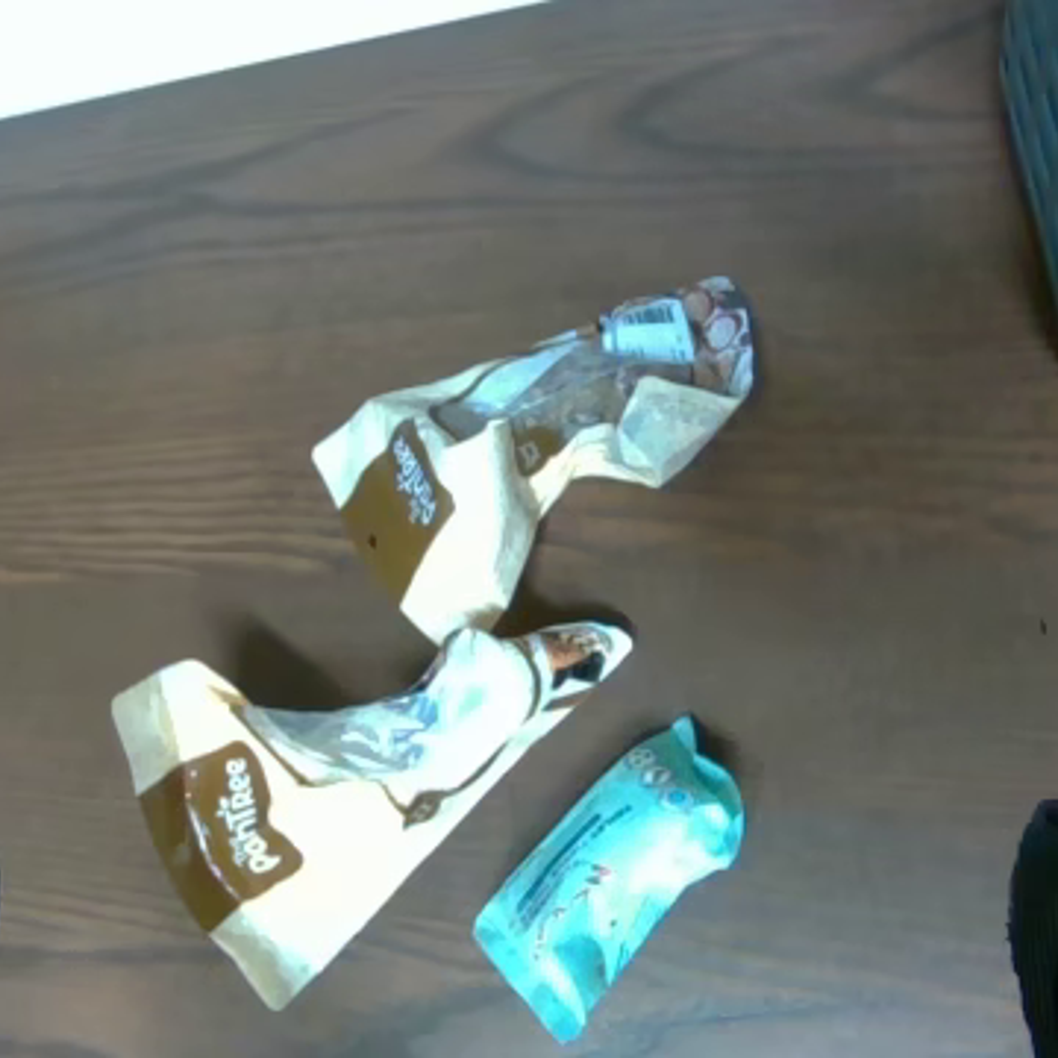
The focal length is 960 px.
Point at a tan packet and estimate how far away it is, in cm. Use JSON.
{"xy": [451, 459], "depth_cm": 42.0}
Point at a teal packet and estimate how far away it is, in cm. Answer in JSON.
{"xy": [648, 836], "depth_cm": 35.2}
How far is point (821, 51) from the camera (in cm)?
49.8
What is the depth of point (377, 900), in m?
0.420
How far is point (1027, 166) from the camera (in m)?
0.420
